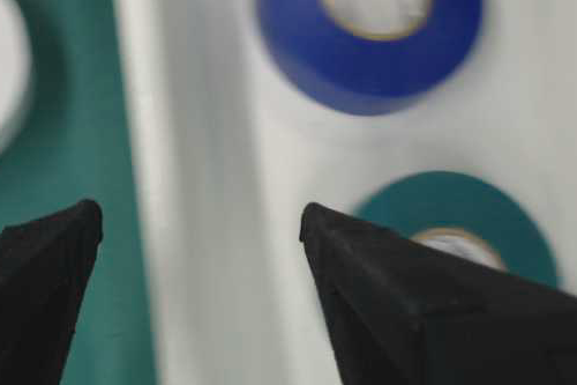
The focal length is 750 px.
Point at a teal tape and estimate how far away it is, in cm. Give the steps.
Pixel: (461, 219)
Opposite edges: (383, 187), (548, 244)
Size in the image = √((548 − 383)² + (244 − 187)²) = 175 px
True size ≈ 5.7 cm
Depth = focal length × true size ÷ size in the image = 750 × 5.7 ÷ 175 = 24.4 cm
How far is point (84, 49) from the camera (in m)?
0.247
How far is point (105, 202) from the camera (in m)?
0.238
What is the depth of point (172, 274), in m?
0.195
